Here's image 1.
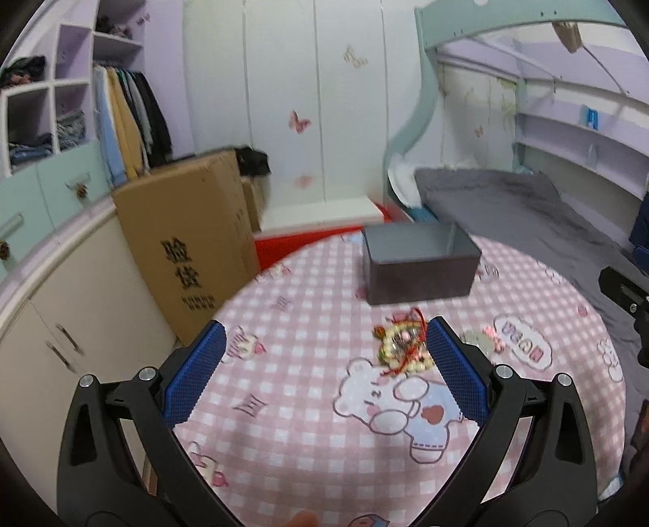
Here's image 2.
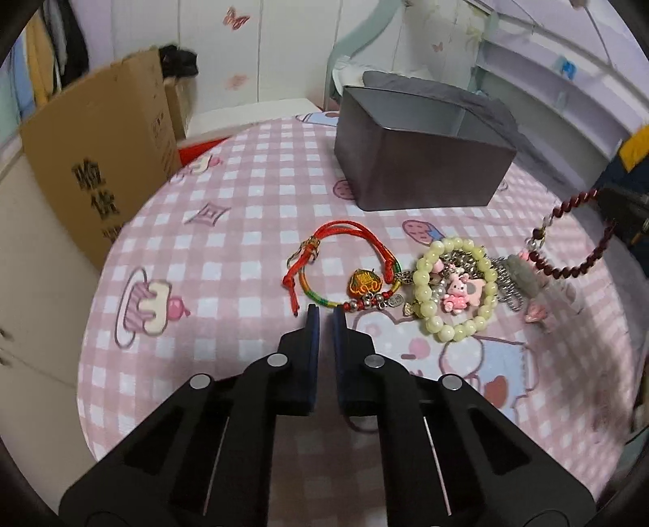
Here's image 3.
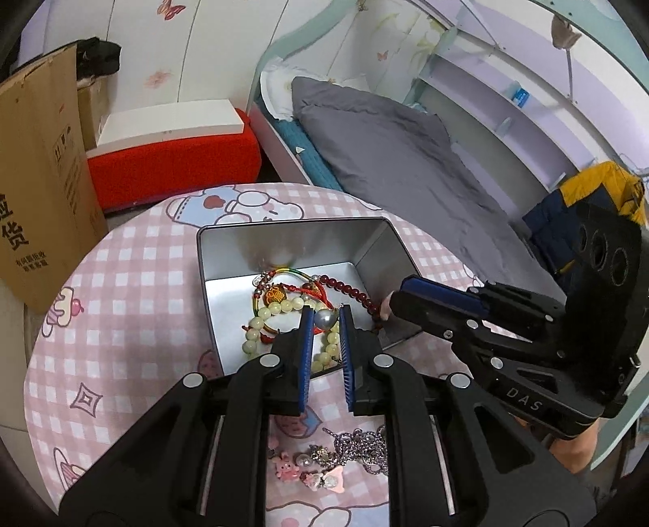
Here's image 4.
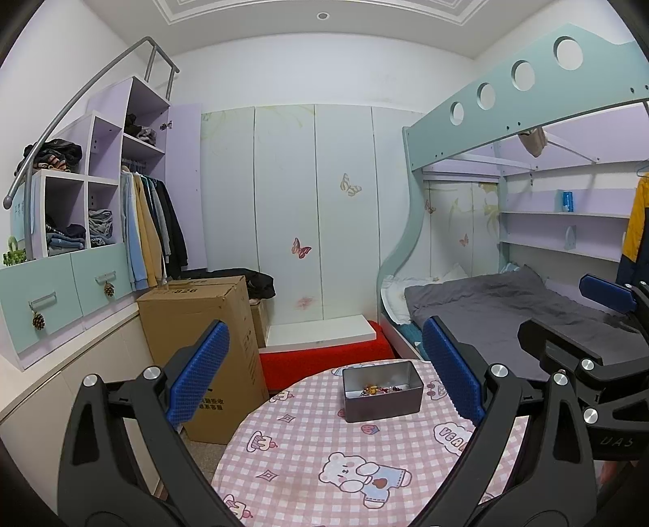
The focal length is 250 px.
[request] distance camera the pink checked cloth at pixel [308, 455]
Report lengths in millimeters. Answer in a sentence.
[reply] From the lens, the pink checked cloth at pixel [308, 455] is about 299 millimeters away.
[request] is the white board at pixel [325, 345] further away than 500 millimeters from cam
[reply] Yes
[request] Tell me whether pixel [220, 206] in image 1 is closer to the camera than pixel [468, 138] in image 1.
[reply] Yes
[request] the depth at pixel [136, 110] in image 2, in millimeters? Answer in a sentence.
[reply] Along the camera's viewing axis, pixel [136, 110] in image 2 is 403 millimeters out.
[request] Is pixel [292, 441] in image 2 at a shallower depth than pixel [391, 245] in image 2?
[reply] Yes
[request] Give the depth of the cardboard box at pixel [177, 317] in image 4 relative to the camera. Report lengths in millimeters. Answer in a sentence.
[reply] Seen from the camera, the cardboard box at pixel [177, 317] in image 4 lies at a depth of 815 millimeters.
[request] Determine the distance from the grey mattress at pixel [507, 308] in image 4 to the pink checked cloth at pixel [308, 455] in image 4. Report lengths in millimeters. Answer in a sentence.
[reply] The 3D distance between the grey mattress at pixel [507, 308] in image 4 and the pink checked cloth at pixel [308, 455] in image 4 comes to 1277 millimeters.
